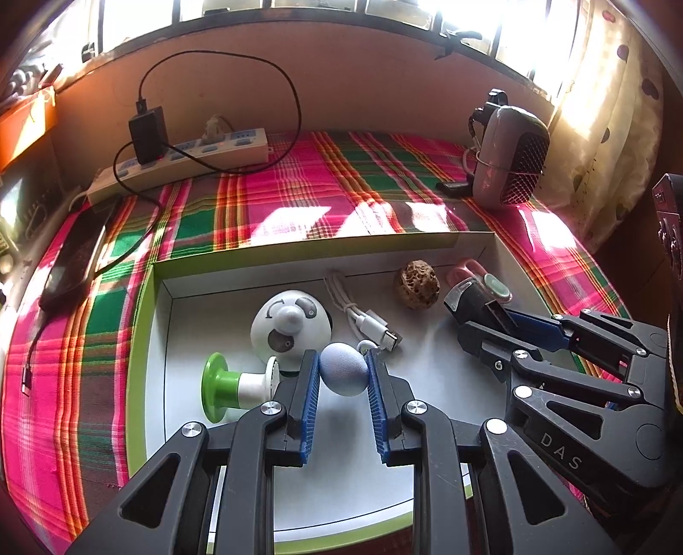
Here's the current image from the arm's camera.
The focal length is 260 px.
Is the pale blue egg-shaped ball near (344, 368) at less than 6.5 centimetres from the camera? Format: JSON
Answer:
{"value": false}
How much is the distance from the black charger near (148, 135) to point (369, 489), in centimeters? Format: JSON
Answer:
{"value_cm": 38.5}
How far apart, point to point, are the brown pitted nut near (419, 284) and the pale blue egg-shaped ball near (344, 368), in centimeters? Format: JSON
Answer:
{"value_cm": 7.0}
